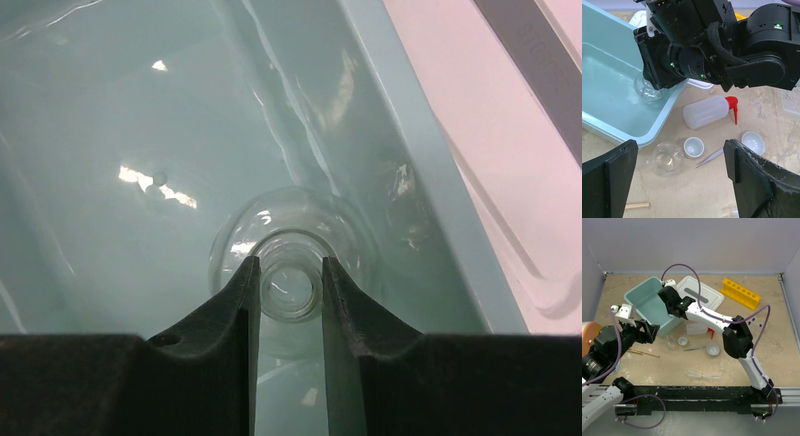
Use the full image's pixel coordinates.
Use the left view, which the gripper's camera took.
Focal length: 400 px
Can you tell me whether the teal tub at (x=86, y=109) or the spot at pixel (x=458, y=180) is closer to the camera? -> spot at pixel (x=458, y=180)
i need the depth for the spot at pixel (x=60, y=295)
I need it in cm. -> 24.5
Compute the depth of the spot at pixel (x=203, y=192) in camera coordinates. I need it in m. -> 0.244
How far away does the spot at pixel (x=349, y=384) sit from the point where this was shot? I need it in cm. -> 7.0
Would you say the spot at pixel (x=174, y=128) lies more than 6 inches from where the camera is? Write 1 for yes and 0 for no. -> 1
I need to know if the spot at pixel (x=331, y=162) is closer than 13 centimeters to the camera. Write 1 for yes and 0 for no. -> 0
